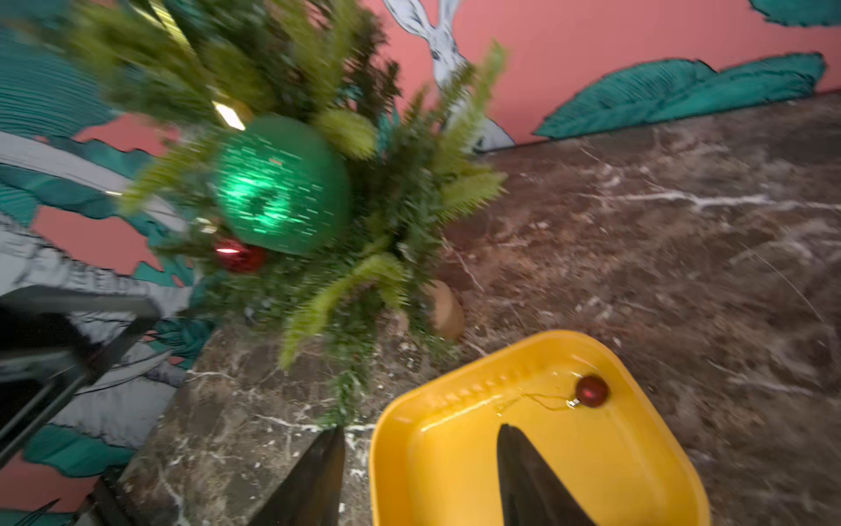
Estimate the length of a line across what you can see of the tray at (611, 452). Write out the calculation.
Real size ≈ 24.7 cm
Opposite edges: (376, 428), (667, 428)
Size in pixels = 667 - 376 = 291 px
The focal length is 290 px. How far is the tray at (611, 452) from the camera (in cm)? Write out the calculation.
Distance from the camera = focal length × real size / size in pixels = 290 × 24.7 / 291 = 24.6 cm
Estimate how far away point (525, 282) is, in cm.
39.0
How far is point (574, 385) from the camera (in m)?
0.30
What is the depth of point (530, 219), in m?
0.44
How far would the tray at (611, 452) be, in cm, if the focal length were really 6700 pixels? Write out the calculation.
Distance from the camera = focal length × real size / size in pixels = 6700 × 24.7 / 291 = 568.7 cm
